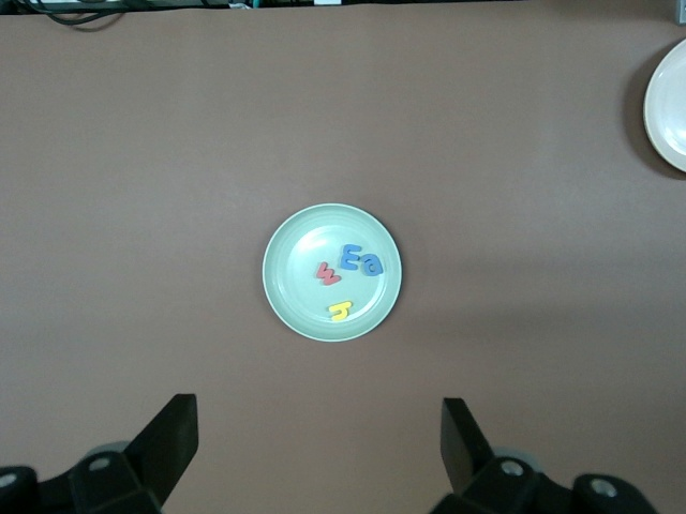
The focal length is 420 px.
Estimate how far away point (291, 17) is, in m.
0.601
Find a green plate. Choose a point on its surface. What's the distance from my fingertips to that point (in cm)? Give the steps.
Where the fingertips would meet: at (320, 418), depth ~ 16.4 cm
Green plate: at (332, 270), depth ~ 61.8 cm
Forward = object depth - fingertip depth = 61.8 - 16.4 = 45.4 cm
Right of the fingertips ~ -1.0 cm
Down from the fingertips ~ -4.9 cm
Total distance = sqrt(forward**2 + right**2 + down**2) = sqrt(45.4**2 + (-1.0)**2 + (-4.9)**2) = 45.7 cm
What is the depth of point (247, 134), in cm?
61.4
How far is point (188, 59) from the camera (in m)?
0.611
